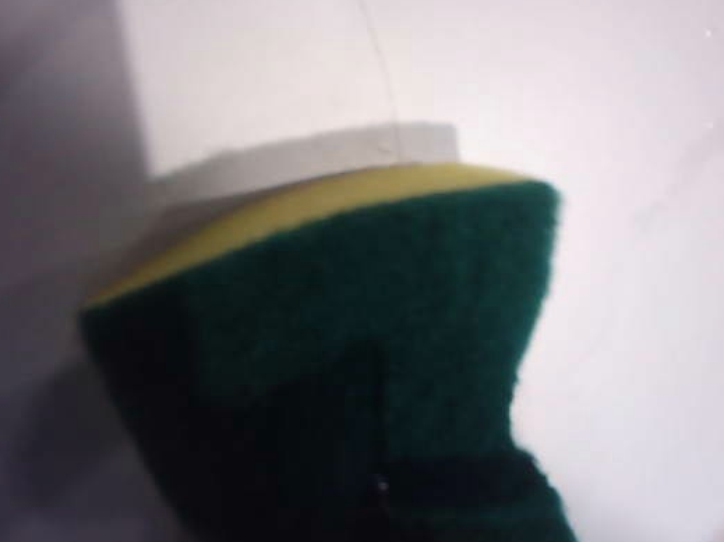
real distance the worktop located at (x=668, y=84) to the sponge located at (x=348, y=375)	0.106 m.
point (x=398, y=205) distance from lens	0.094 m.
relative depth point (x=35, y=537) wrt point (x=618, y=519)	-0.058 m.
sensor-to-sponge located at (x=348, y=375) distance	0.092 m.
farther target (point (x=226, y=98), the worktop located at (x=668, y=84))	The worktop located at (x=668, y=84).
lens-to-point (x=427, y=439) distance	0.099 m.
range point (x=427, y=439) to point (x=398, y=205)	0.037 m.
